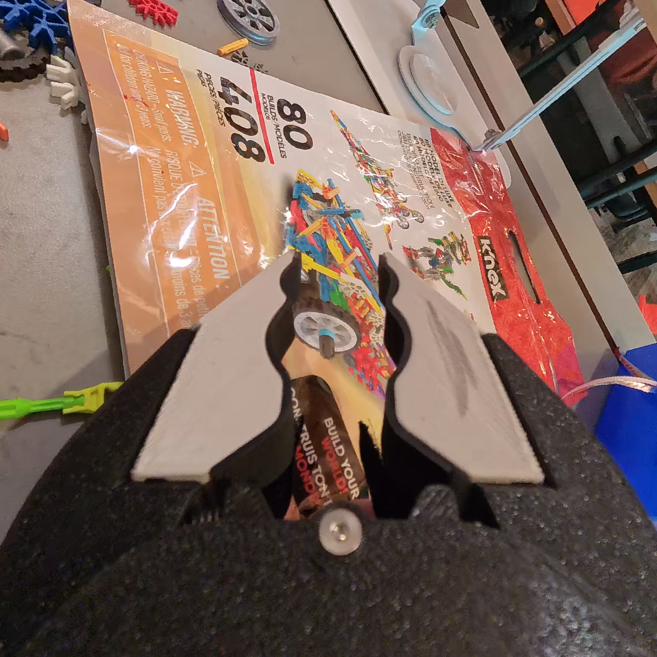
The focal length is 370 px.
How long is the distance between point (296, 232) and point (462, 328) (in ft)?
0.394

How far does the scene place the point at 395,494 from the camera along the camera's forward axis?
150 millimetres

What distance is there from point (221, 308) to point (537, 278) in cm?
33.8

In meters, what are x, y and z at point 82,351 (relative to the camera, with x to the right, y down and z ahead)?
(-0.083, 0.007, 0.131)

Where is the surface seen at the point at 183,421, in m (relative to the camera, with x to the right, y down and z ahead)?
(-0.027, 0.017, 0.074)

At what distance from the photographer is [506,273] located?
0.968 feet

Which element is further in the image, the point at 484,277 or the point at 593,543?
the point at 484,277

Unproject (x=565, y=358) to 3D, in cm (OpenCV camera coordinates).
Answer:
(20.8, 2.5, 31.7)

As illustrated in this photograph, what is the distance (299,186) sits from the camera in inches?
7.92

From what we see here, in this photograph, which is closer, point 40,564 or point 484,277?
point 40,564

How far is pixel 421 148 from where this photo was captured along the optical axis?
0.283 metres

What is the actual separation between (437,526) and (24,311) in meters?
0.138

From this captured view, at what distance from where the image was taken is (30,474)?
117mm

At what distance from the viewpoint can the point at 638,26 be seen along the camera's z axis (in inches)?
7.93

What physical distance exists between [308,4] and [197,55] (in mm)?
145

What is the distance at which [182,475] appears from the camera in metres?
0.066

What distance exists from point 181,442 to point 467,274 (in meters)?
0.244

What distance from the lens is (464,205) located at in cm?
28.8

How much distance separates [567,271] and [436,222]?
0.236 metres

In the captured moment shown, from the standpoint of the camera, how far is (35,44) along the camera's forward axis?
0.451ft
